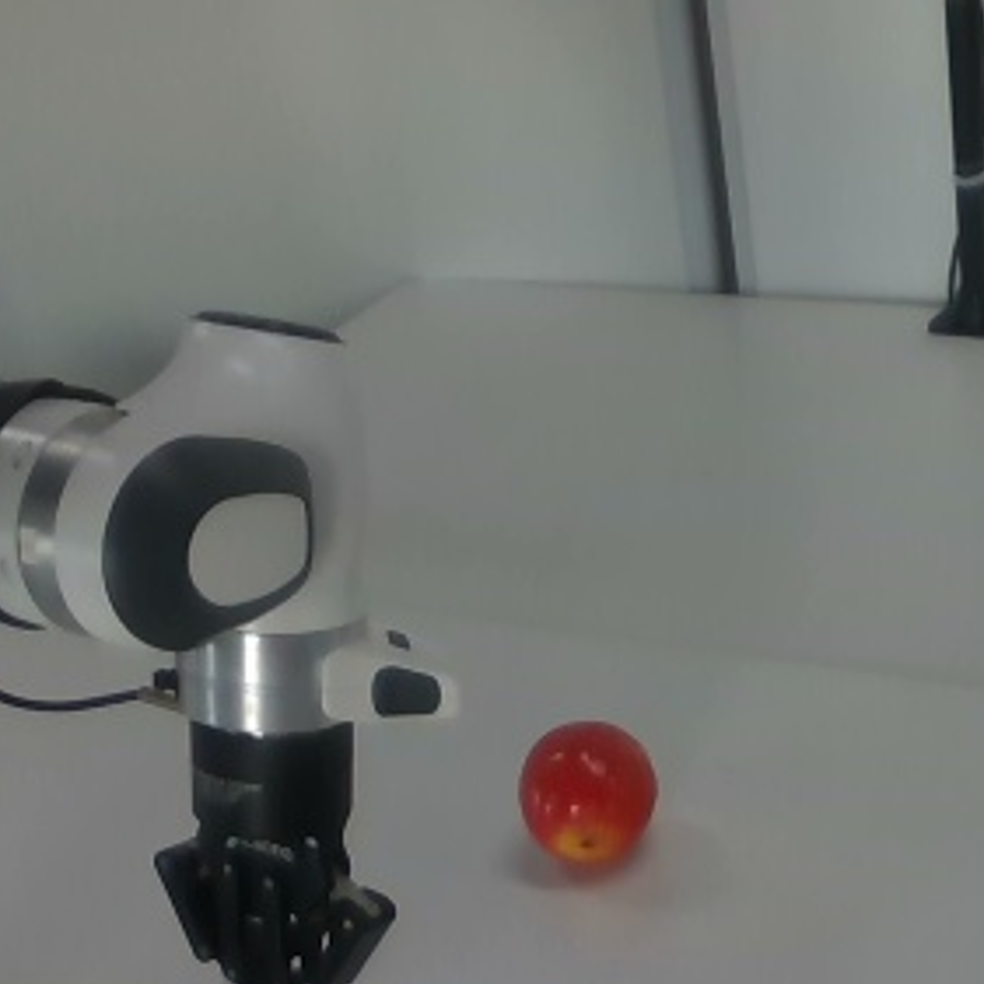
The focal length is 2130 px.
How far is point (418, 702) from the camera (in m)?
0.979
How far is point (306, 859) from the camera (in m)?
0.995
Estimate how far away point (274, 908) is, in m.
1.006
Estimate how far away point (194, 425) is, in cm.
86.7
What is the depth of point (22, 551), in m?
0.856
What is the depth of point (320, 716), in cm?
96.4
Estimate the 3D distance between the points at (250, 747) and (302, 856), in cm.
6.1
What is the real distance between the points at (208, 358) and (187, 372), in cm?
1.2
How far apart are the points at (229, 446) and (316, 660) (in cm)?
11.8
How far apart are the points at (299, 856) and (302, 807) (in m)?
0.029
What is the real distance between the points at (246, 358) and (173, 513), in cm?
9.2
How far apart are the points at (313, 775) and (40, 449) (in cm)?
20.0
